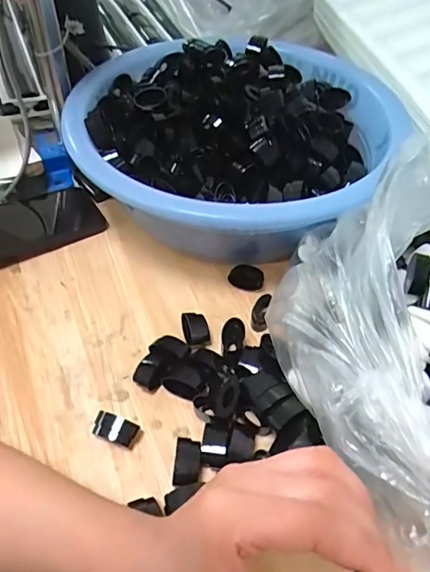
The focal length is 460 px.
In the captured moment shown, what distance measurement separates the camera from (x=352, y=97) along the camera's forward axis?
1.814ft

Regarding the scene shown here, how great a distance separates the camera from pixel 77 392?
37.4cm

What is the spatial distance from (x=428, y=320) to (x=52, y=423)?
301mm

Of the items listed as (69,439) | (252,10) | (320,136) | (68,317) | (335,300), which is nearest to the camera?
(335,300)

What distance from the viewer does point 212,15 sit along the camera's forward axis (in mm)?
750

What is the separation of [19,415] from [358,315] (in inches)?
10.63

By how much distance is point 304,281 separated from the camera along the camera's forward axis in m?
0.309

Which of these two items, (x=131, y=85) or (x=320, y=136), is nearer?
(x=320, y=136)

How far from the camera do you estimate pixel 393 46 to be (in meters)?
0.550

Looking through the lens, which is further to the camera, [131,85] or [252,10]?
[252,10]

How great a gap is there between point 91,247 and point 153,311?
11.8cm

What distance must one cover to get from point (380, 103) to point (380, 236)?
0.282 m

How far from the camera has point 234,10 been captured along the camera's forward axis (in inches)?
27.36

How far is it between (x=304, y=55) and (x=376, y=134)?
19.7 cm

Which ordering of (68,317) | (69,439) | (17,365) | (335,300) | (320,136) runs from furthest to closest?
(320,136)
(68,317)
(17,365)
(69,439)
(335,300)

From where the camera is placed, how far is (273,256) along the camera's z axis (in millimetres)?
459

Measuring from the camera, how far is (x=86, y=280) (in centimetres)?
46.6

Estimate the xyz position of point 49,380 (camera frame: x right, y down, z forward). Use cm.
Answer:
(-13.8, 7.9, 38.3)

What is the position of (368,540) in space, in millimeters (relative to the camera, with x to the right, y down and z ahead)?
(61, 101, 183)

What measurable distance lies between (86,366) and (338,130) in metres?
0.350

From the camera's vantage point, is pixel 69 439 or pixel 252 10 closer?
pixel 69 439

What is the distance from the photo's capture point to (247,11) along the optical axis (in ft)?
2.239

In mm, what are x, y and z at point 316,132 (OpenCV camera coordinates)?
(106, -160, 479)
